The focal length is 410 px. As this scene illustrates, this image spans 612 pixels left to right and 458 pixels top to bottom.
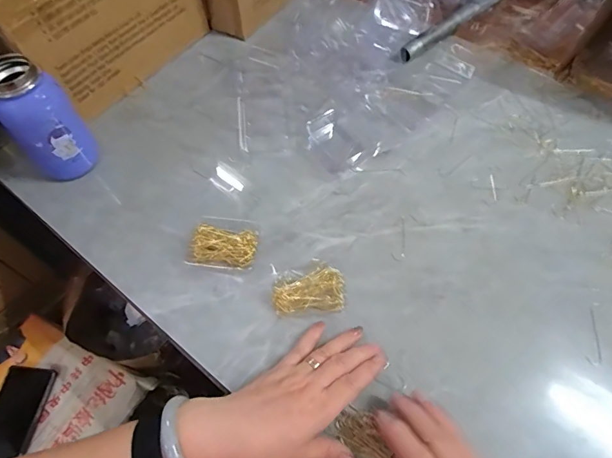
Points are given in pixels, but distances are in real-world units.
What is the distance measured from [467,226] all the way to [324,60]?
1.071ft

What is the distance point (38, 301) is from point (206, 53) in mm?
552

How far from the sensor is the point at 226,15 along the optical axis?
2.126ft

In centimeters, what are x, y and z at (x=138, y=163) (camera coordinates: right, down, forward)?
(-22.2, -8.7, 54.4)

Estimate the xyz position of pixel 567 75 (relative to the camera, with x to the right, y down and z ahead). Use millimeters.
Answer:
(378, -222, 602)

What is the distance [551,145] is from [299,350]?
410 mm

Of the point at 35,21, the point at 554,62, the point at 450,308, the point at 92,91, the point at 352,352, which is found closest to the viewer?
the point at 352,352

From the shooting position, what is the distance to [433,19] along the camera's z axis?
0.65 m

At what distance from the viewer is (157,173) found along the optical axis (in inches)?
21.04

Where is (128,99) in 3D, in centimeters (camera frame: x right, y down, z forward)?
(-26.6, -19.4, 60.7)

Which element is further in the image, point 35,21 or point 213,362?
point 35,21

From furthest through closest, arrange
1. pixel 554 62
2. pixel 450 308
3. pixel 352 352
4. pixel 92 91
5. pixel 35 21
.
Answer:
pixel 554 62 → pixel 92 91 → pixel 35 21 → pixel 450 308 → pixel 352 352

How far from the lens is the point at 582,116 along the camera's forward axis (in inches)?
21.90

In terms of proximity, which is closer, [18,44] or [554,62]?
[18,44]

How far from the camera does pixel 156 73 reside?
2.076ft

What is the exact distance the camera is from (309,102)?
0.58 meters

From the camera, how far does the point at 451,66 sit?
23.93 inches

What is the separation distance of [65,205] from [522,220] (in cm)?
54.4

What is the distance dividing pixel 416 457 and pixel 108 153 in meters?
0.51

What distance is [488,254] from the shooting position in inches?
17.72

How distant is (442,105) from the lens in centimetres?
57.0

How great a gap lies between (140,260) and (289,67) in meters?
0.35

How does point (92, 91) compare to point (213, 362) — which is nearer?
point (213, 362)
